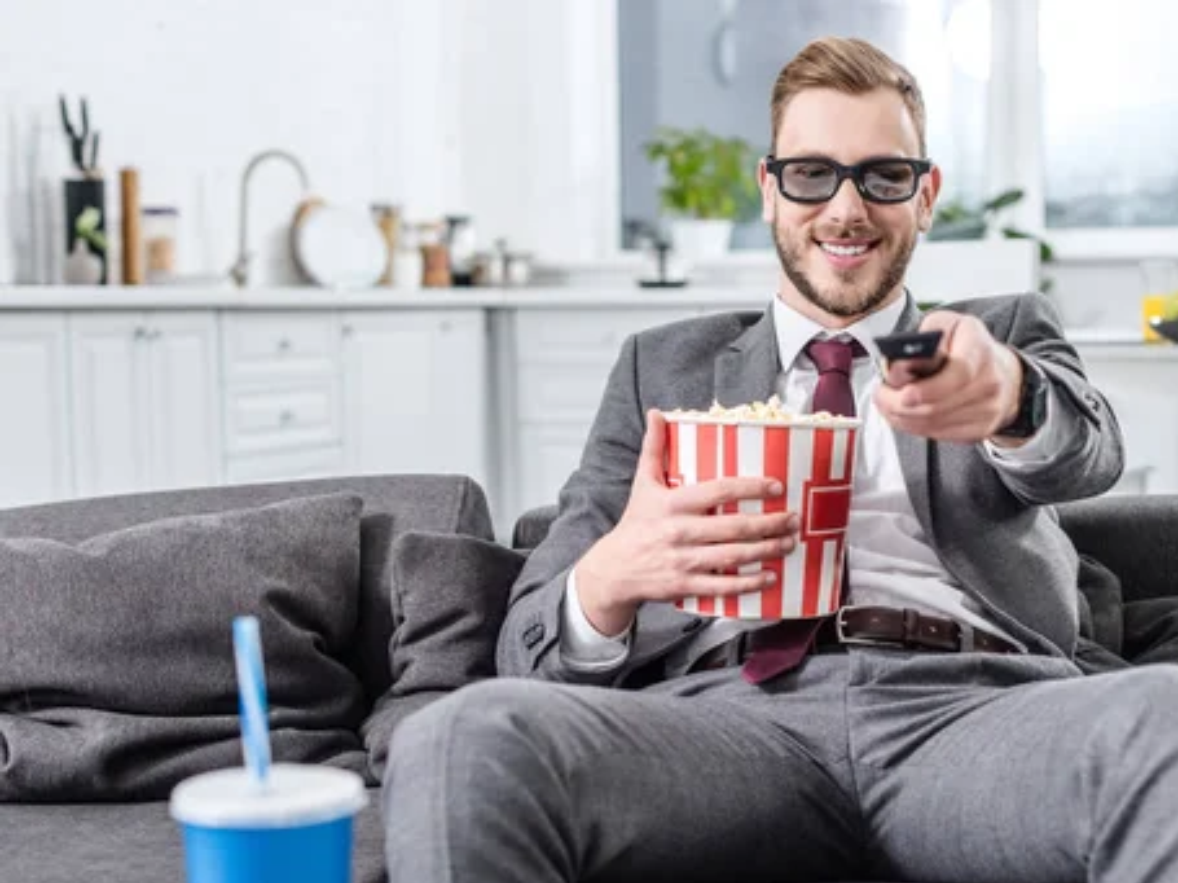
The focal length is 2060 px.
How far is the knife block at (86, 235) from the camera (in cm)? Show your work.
Endpoints: (84, 175), (88, 281)
Real size ≈ 23.7 cm
Apparent size = √((88 - 84)² + (281 - 175)²) = 106 px
Depth = focal length · real size / apparent size = 2060 · 23.7 / 106 = 460.6 cm
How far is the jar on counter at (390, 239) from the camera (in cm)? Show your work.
Endpoints: (382, 203), (391, 286)
Real size ≈ 23.9 cm
Apparent size = √((391 - 382)² + (286 - 203)²) = 83 px
Depth = focal length · real size / apparent size = 2060 · 23.9 / 83 = 593.2 cm
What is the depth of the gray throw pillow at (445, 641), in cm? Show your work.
Endpoints: (420, 532), (378, 780)
Real size ≈ 27.1 cm
Apparent size = √((420 - 378)² + (780 - 532)²) = 252 px
Depth = focal length · real size / apparent size = 2060 · 27.1 / 252 = 221.5 cm
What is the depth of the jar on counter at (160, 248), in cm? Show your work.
Endpoints: (160, 205), (160, 282)
Real size ≈ 18.2 cm
Apparent size = 282 - 205 = 77 px
Depth = focal length · real size / apparent size = 2060 · 18.2 / 77 = 486.9 cm
